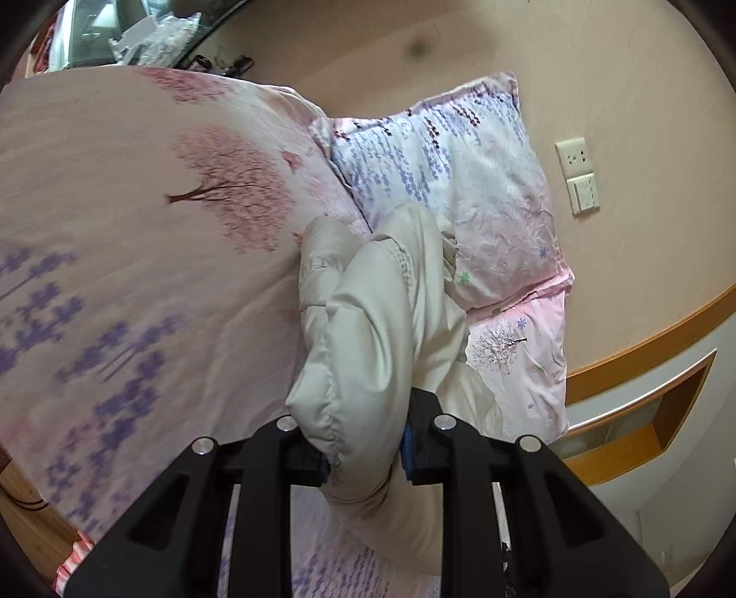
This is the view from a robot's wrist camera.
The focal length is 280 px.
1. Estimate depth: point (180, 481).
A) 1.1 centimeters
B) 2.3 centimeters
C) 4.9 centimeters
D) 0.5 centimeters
C)
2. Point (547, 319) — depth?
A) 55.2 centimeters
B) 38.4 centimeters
A)
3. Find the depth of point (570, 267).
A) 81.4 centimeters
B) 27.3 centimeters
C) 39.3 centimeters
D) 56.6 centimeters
D)
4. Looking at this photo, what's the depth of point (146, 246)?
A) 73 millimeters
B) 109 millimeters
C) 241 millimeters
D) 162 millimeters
B)
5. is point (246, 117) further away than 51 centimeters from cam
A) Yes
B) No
B)
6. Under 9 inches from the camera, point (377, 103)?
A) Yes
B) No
B)
